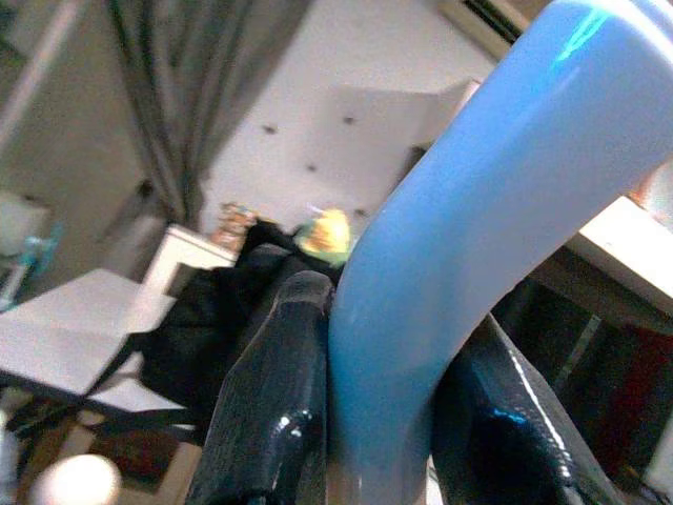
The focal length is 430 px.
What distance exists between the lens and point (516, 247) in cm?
6.0

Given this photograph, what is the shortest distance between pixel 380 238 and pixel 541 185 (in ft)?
0.08

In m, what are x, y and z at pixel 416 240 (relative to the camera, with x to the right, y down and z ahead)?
(0.011, -0.001, 0.059)

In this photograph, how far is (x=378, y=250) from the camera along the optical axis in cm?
6.3

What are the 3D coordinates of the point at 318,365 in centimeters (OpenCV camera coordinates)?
(-0.3, 1.7, 6.2)

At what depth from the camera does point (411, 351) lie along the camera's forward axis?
2.45 inches

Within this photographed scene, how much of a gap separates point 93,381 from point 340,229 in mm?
380

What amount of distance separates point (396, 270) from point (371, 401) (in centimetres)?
2.1

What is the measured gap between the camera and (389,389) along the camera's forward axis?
0.211 feet

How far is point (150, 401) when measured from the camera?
0.58 meters

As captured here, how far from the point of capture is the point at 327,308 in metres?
0.08

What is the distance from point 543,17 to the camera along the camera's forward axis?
0.198 feet

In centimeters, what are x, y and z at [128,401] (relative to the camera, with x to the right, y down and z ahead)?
(-27.8, 20.5, 56.6)

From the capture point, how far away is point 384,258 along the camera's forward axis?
62mm

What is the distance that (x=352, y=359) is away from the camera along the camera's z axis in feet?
0.21

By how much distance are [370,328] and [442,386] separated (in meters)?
0.02

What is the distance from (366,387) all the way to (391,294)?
0.02 m
